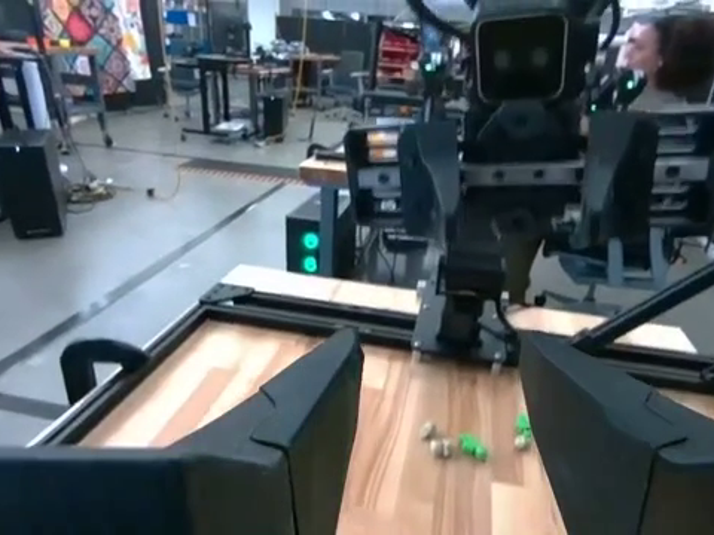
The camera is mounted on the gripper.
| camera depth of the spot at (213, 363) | 62.5 centimetres. |
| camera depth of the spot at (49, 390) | 186.5 centimetres. |
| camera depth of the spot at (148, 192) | 409.4 centimetres. |
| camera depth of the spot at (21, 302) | 244.7 centimetres. |
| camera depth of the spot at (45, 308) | 240.9 centimetres. |
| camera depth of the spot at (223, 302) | 73.1 centimetres. |
